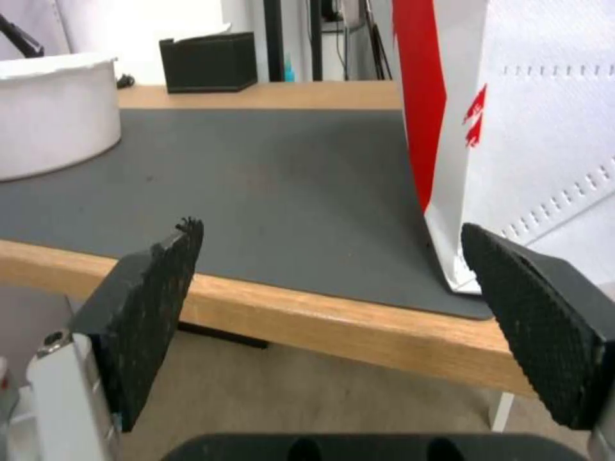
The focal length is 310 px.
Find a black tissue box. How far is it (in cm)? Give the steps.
Pixel: (214, 63)
Opposite edges: (164, 68), (255, 60)
Apparent size = √((255 - 164)² + (68 - 60)²) = 91 px
True size ≈ 23.0 cm
Depth = focal length · true size / apparent size = 310 · 23.0 / 91 = 78.4 cm
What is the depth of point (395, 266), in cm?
24.0
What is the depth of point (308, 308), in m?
0.22
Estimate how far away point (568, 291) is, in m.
0.08
